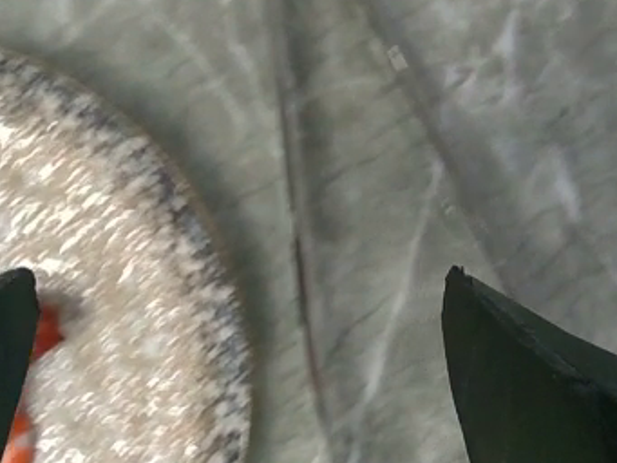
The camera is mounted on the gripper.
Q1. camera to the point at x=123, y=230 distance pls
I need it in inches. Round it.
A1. 11 inches.

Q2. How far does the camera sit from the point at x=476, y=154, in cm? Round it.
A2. 29 centimeters.

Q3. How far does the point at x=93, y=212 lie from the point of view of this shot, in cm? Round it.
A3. 28 centimeters.

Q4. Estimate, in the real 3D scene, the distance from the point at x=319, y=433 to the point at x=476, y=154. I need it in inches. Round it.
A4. 5 inches.

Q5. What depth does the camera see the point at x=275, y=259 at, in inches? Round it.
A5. 11 inches.

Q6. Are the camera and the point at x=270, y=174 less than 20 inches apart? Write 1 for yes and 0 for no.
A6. 1

